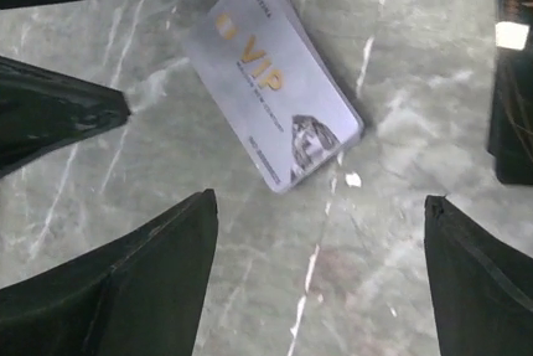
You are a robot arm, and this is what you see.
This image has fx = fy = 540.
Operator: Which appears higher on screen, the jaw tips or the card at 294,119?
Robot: The card at 294,119
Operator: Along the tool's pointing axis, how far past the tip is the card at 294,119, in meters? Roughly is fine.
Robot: 0.07 meters
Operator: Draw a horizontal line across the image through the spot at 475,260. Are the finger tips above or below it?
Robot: Above
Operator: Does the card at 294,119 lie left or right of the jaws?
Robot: Left
